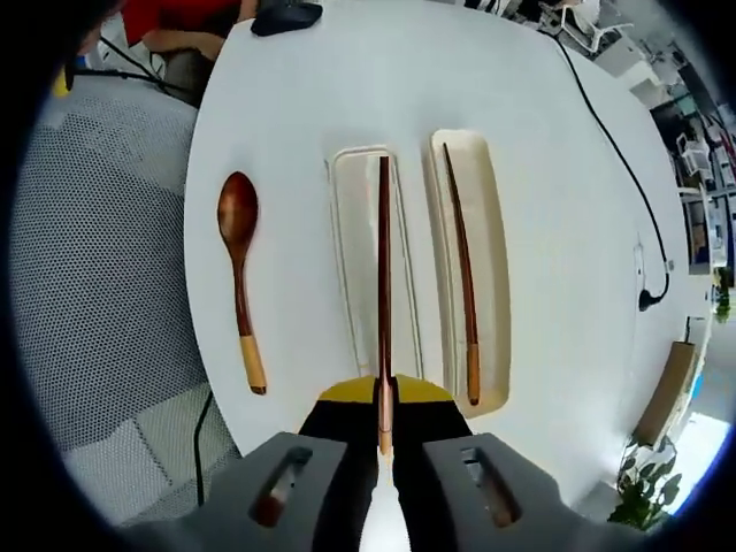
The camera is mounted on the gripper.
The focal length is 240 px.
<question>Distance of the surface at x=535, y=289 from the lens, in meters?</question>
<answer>0.199m</answer>
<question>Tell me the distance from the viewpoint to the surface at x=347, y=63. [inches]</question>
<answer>7.5in</answer>
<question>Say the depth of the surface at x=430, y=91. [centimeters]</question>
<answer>19.5cm</answer>
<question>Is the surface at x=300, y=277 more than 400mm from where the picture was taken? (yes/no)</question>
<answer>no</answer>
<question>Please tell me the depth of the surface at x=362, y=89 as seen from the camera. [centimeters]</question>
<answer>19.0cm</answer>
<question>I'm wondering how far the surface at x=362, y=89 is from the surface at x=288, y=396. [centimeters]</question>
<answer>29.2cm</answer>
